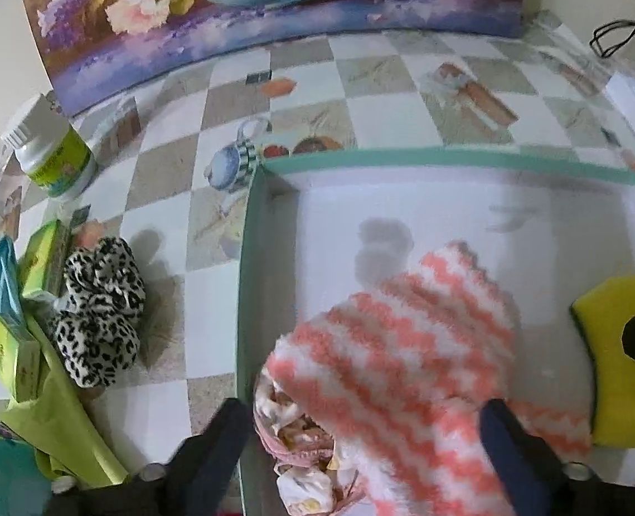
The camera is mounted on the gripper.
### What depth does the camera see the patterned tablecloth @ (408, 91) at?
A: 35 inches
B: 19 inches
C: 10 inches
C: 10 inches

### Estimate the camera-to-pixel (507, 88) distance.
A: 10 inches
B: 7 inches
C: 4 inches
A: 10 inches

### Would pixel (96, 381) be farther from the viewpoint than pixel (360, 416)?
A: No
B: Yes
B: Yes

